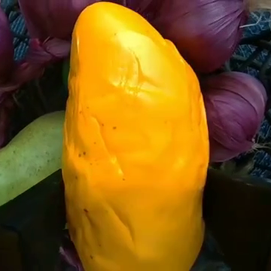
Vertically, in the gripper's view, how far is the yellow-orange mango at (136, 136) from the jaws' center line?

29 mm up

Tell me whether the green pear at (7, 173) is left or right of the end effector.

Left

